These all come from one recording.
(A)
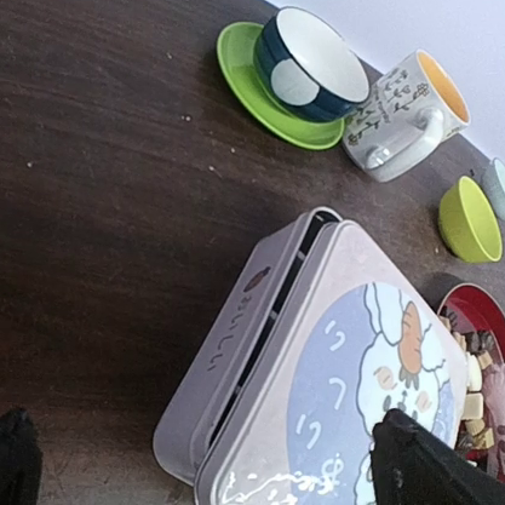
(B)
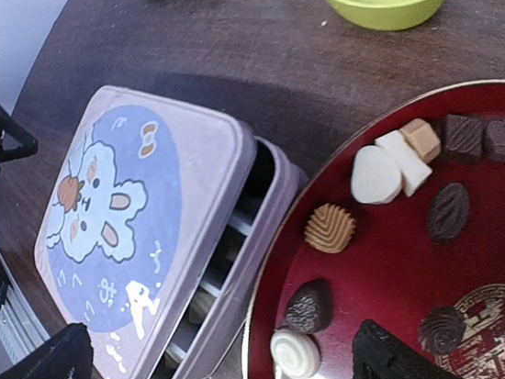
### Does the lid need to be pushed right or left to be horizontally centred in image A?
left

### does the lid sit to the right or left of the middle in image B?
left

